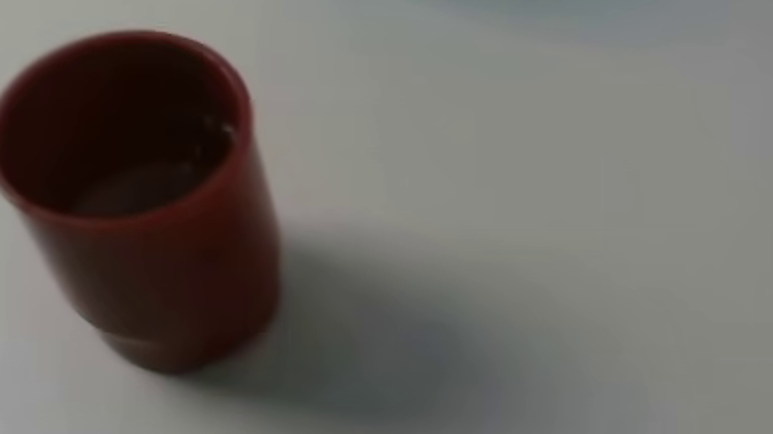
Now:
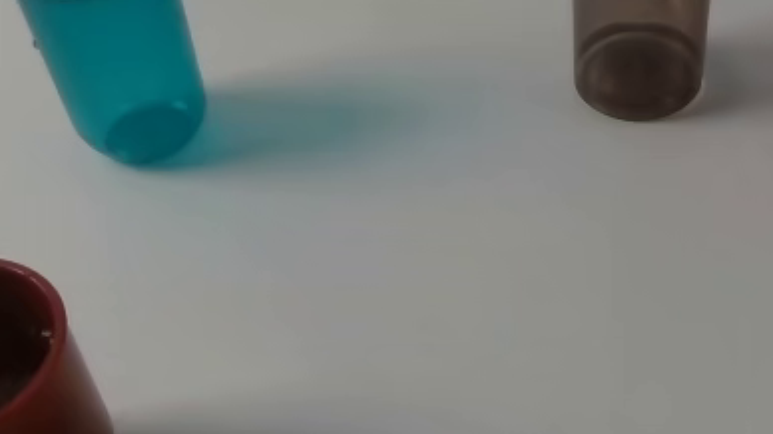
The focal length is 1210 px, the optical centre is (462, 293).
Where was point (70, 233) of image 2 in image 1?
[262, 20]
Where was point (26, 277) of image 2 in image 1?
[216, 65]
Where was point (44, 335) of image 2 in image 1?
[226, 130]
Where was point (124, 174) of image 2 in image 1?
out of view
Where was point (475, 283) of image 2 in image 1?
[669, 157]
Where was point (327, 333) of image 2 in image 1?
[506, 180]
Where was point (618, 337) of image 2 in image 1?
out of view
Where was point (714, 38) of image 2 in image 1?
out of view
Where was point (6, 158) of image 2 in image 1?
out of view
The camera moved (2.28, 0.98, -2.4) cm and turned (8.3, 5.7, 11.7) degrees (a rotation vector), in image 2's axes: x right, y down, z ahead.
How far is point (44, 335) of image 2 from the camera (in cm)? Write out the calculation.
Match in image 1: (226, 130)
Lens distortion: small
With the camera's turn undone = (226, 130) rotated by (-8.3, -5.7, -11.7) degrees = (90, 368)
Disparity in x = 90 - 44 = 46 px
Pixels from centre = 90 - 462 = -372 px
Depth = (focal length * move right - pixels from centre * move ahead) / disparity = (1210 * 2.28 - (-372) * (-2.4)) / 46 = (2758.8 - 892.8) / 46 = 1866 / 46 = 40.6 cm
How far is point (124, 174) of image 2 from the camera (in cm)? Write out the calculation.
Match in image 1: out of view, so can't triangulate
Estimated depth: about 56.4 cm
